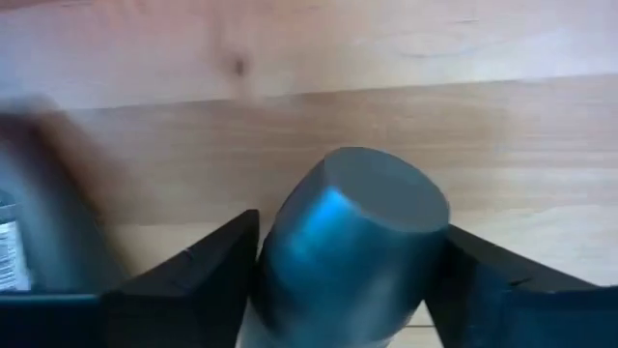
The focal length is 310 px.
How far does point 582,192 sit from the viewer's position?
105 millimetres

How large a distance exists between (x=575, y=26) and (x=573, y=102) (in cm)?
2.2

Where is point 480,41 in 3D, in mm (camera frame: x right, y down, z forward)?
(51, -38, 91)

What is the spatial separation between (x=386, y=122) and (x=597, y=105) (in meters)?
0.06

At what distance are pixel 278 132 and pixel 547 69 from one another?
0.08 m

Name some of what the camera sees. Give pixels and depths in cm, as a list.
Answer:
- grey tube (352, 242): 7.2 cm

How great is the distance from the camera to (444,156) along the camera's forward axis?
4.06 inches

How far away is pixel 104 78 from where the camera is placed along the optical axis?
0.328 ft

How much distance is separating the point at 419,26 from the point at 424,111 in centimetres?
2.5

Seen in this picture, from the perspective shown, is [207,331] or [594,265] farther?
[594,265]

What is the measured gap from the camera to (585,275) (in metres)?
0.12

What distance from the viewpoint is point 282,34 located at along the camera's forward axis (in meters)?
0.09

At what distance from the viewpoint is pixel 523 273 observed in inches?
2.45

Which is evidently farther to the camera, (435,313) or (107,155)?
(107,155)

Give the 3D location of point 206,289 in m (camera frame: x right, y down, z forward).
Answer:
(-0.020, 0.023, 0.061)

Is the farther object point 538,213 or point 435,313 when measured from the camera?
point 538,213

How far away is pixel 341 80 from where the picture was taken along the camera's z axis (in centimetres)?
9.7

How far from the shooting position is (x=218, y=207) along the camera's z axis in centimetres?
11.3
